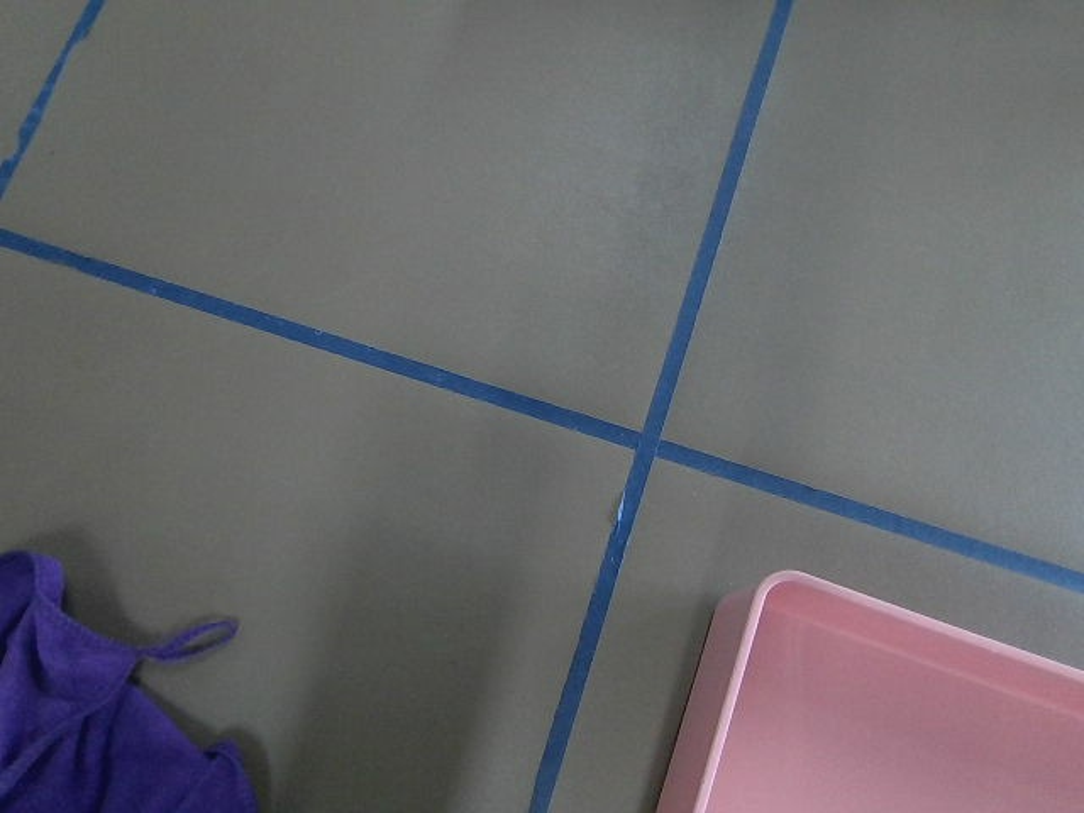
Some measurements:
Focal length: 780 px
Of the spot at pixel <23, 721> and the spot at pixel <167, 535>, the spot at pixel <23, 721> is higher.
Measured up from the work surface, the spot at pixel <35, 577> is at 36 millimeters.
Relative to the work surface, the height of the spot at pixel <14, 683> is 34 millimeters.
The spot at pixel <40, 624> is 38 millimeters above the work surface.
